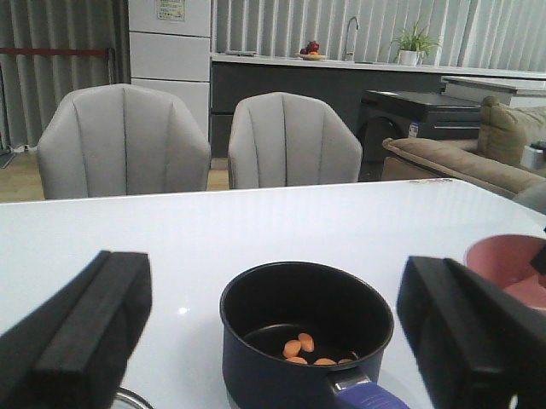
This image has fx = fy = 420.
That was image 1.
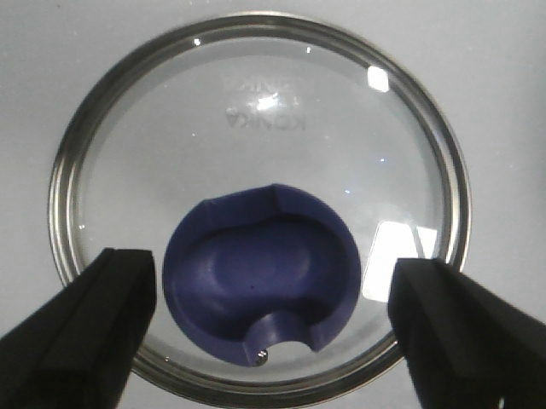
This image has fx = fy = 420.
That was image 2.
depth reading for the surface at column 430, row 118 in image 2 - 17.4 centimeters.
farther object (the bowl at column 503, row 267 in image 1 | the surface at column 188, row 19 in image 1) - The surface at column 188, row 19 in image 1.
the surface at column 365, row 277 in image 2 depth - 19.1 centimeters.
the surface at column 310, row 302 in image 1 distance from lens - 52.1 centimeters.
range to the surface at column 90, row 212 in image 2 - 18.1 centimeters.
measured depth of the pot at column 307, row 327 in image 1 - 53.1 centimeters.
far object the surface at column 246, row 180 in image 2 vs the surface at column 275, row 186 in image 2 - The surface at column 246, row 180 in image 2.
